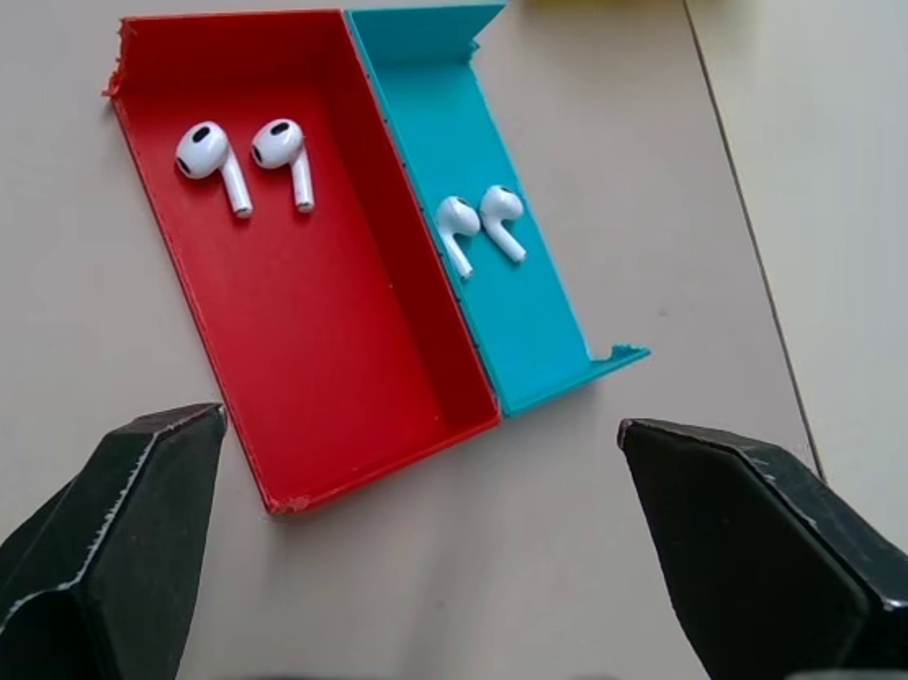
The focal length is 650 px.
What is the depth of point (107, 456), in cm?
7.2
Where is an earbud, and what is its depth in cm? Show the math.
Position in the image: (205, 151)
Edge pixels: (184, 134), (249, 198)
Apparent span = sqrt((249 - 184)^2 + (198 - 134)^2) = 91 px
Real span: about 2.6 cm
Distance = focal length * real span / apparent span = 650 * 2.6 / 91 = 18.6 cm
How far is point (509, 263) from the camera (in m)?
0.25
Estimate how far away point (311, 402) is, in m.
0.21
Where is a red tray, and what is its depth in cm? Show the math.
Position in the image: (332, 327)
Edge pixels: (179, 278), (409, 187)
Apparent span = sqrt((409 - 179)^2 + (278 - 187)^2) = 247 px
Real span: about 7.7 cm
Distance = focal length * real span / apparent span = 650 * 7.7 / 247 = 20.3 cm
